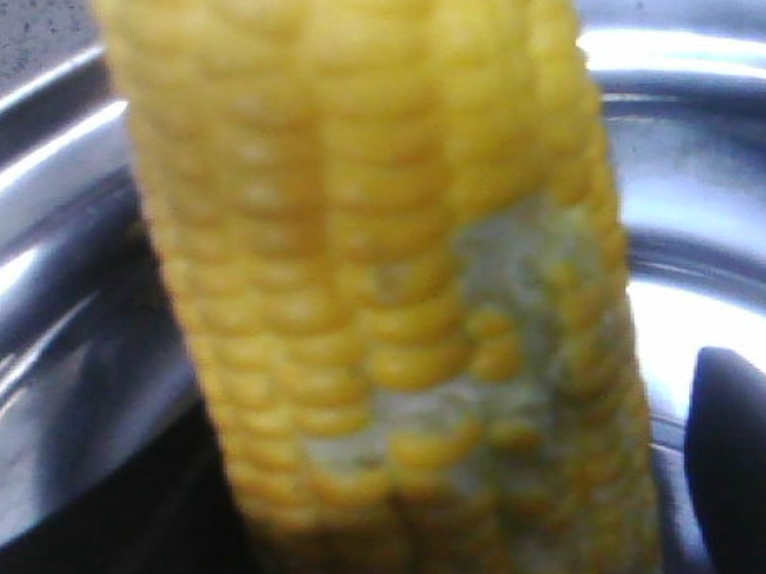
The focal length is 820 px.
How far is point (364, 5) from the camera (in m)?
0.06
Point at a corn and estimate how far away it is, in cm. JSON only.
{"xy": [334, 14], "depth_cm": 6.3}
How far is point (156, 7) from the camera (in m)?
0.07
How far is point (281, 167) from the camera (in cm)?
6.7
